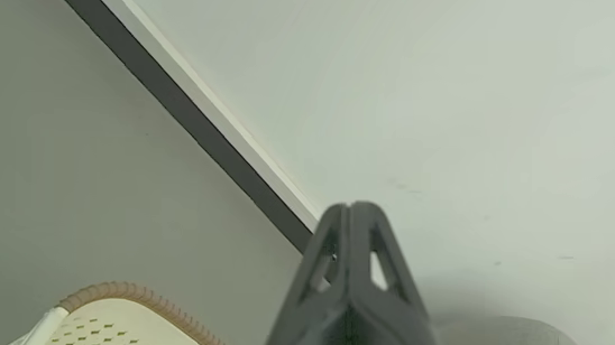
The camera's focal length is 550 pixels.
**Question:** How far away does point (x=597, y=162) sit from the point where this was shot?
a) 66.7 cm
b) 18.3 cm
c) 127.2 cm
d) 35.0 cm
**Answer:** a

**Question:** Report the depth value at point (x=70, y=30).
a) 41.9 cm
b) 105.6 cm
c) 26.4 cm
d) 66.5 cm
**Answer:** d

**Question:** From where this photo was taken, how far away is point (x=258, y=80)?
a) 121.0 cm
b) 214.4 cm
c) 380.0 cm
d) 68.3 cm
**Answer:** d

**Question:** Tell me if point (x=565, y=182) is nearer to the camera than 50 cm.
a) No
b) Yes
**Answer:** a

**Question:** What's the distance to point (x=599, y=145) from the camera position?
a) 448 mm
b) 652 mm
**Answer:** b

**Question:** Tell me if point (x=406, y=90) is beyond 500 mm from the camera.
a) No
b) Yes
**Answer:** b

